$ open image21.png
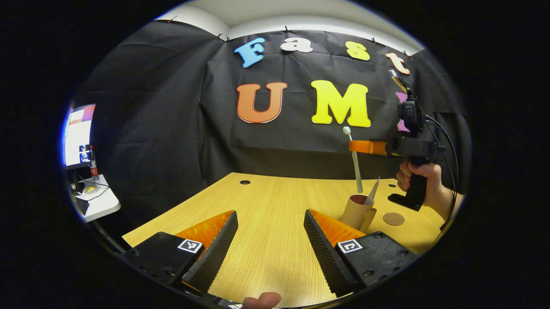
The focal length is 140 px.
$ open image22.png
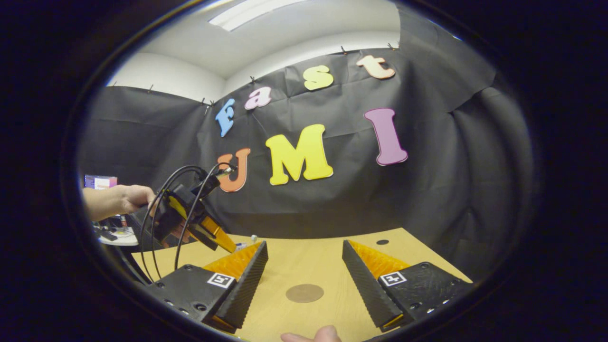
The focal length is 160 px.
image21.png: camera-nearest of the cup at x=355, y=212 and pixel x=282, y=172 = The cup at x=355, y=212.
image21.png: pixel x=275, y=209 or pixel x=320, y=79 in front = Pixel x=275, y=209.
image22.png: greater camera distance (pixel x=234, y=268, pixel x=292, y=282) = Pixel x=292, y=282.
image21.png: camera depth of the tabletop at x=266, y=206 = 16.6 inches.
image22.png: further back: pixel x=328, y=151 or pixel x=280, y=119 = Pixel x=280, y=119.
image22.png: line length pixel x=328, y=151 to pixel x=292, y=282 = 25.7 inches.
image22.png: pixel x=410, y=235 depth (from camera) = 19.1 inches.
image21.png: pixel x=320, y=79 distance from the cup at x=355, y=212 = 30.5 inches.
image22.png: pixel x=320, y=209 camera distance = 28.3 inches.
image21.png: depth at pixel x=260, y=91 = 28.9 inches.
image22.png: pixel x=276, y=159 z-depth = 33.6 inches.
